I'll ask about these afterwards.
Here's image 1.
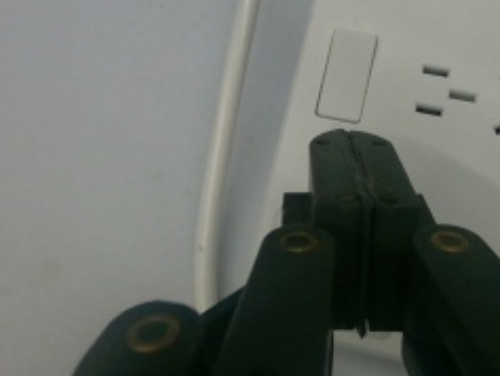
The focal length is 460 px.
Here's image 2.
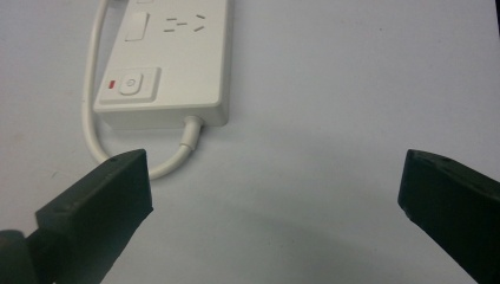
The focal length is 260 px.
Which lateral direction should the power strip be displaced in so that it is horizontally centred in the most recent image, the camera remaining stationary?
right
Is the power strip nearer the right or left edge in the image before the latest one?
right
